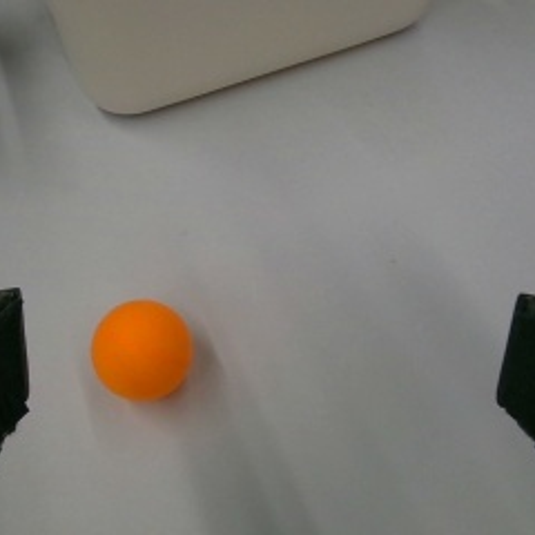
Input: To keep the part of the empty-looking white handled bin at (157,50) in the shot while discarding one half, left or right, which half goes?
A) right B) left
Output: A)
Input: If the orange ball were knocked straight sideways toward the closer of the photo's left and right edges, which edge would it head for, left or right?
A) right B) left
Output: B)
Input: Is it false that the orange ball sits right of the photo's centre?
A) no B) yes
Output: B)
